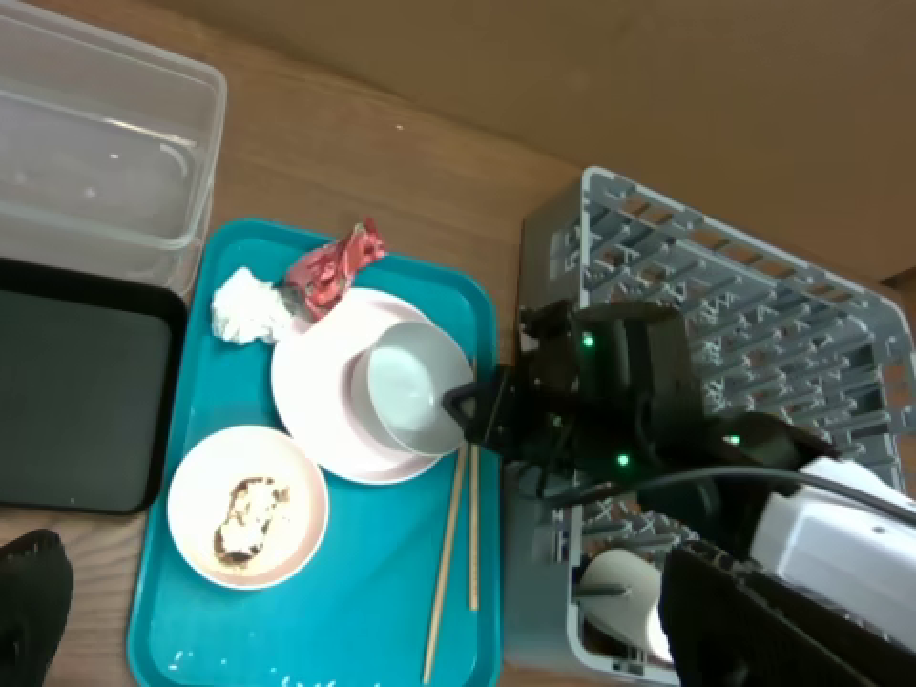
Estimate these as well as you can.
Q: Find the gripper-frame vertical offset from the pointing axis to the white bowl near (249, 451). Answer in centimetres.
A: down by 21.9
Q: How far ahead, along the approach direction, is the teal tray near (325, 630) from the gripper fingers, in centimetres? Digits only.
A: 27.2
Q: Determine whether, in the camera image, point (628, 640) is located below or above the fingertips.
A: below
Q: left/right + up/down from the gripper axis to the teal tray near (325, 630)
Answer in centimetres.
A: left by 3.4 and down by 34.9
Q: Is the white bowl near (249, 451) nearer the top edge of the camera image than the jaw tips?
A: yes
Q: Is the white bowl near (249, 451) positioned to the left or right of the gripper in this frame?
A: left
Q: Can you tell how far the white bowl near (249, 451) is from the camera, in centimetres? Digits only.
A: 49.2
